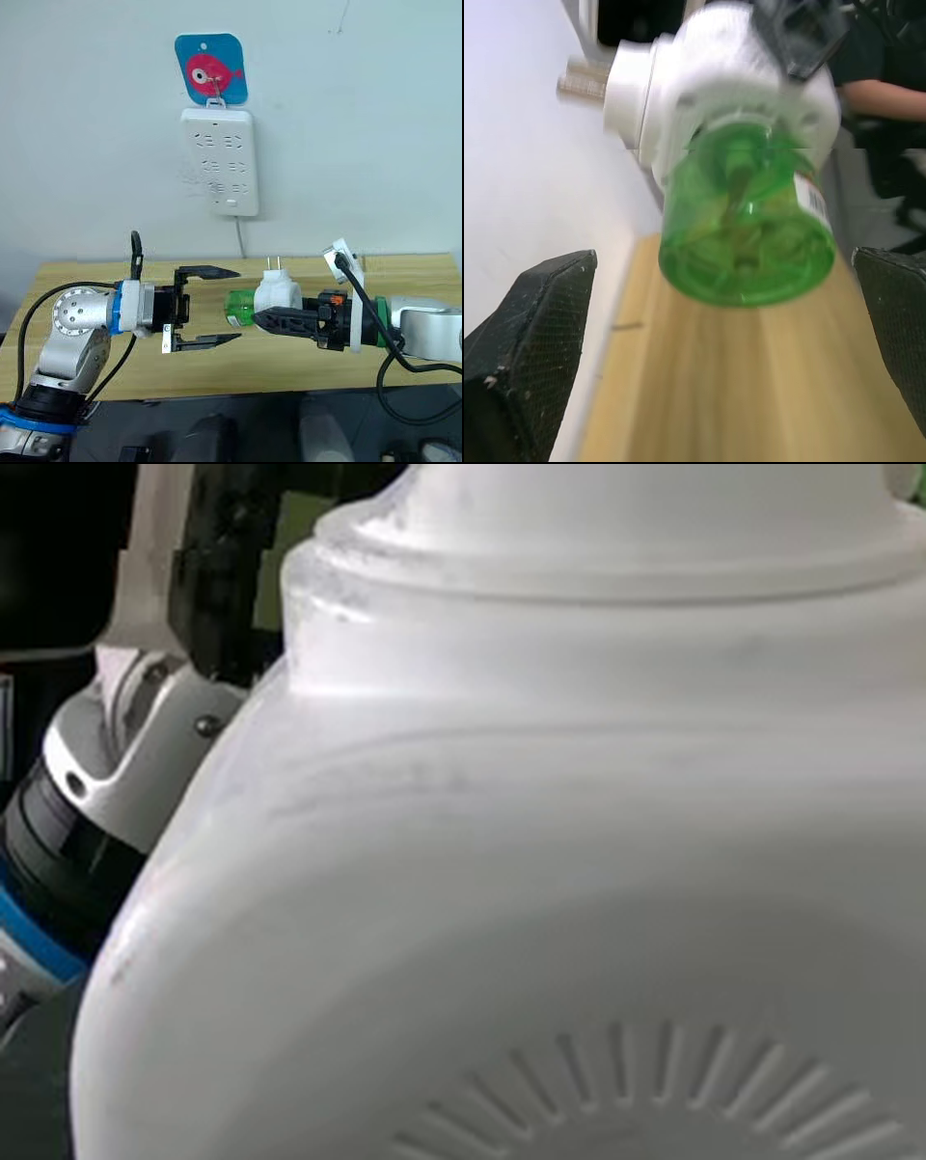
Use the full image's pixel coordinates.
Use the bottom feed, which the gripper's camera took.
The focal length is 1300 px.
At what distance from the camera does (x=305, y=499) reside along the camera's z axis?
7.38 inches

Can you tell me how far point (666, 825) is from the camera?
57 millimetres

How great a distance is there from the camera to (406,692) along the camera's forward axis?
0.209ft

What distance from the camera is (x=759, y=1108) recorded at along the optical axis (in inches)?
2.41

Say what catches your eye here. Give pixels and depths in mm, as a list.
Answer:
- heater (654, 1132): 62 mm

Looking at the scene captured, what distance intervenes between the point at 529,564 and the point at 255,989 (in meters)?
0.024

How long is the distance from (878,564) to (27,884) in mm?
278

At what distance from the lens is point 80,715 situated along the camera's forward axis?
0.305 m

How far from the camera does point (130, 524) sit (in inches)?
7.64

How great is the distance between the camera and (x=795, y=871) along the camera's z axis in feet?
0.188

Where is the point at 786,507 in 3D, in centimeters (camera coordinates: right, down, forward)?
(1.5, -1.4, 6.1)

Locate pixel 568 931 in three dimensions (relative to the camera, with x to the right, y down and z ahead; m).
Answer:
(0.005, 0.005, 0.058)

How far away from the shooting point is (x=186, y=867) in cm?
6.1
